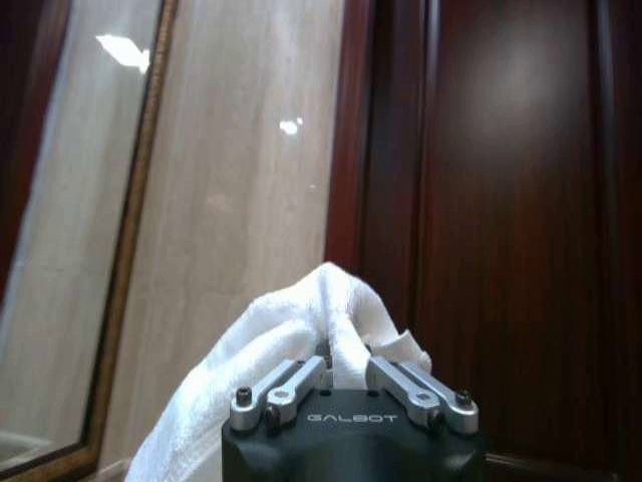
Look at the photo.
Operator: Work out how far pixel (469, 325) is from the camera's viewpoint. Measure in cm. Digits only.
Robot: 72.3
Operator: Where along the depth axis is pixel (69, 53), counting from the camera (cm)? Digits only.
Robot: 89.2
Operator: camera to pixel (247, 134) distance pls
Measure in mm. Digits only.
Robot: 774
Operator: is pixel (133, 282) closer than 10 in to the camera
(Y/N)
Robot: N
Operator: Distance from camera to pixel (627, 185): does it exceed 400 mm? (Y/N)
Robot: Y
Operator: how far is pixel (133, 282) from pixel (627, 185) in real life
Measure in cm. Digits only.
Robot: 110.8
